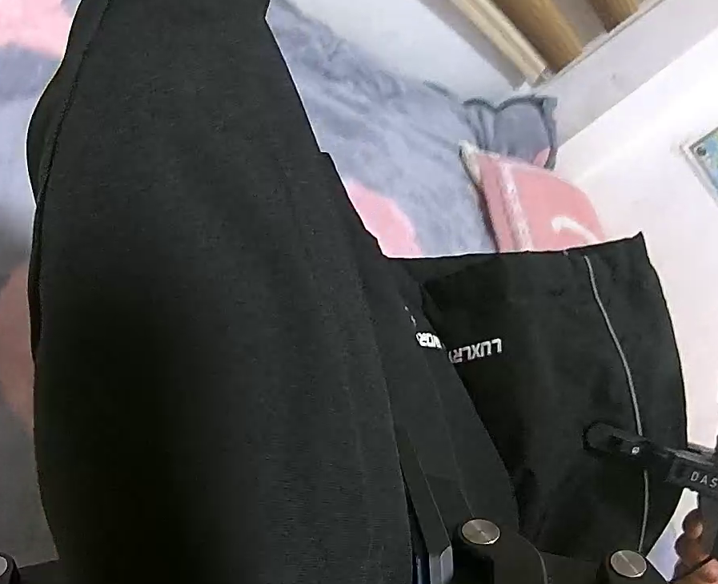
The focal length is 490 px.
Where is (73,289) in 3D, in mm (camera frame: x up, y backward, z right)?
(1, -65, -42)

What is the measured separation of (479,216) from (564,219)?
0.18 metres

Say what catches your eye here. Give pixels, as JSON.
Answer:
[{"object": "large black garment", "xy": [211, 323]}]

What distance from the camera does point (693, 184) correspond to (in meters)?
0.94

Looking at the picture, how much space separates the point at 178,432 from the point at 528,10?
42.44 inches

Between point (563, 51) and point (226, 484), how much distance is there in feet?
3.92

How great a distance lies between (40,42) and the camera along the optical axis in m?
0.34

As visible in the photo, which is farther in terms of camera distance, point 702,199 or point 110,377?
point 702,199

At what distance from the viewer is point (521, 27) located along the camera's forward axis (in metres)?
0.91

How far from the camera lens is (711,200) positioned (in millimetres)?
909

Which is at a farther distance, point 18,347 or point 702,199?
point 702,199

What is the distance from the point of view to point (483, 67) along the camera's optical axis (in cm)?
100.7

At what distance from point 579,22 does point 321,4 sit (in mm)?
599

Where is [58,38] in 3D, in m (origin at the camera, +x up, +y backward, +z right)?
(0.241, -0.355, -0.273)

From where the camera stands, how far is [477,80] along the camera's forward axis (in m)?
1.04

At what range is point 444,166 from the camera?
0.87m

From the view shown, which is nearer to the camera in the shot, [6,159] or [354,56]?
[6,159]

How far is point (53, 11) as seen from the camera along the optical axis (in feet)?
1.19
